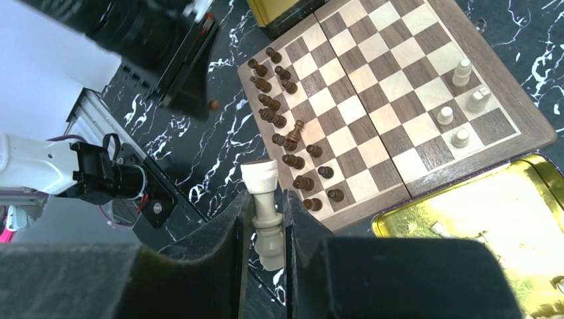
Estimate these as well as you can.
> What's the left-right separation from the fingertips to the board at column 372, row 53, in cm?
right 12.5
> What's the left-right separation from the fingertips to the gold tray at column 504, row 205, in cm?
right 23.9
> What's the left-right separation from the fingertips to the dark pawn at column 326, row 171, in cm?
right 6.2
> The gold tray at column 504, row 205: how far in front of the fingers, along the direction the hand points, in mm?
70
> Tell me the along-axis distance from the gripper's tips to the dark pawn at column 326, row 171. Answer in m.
0.131
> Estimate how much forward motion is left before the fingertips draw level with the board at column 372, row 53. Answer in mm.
254
